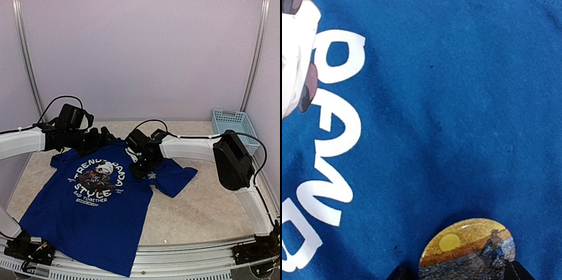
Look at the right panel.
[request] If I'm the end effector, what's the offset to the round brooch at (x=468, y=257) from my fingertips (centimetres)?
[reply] 0.5 centimetres right, 1.1 centimetres up and 0.0 centimetres forward.
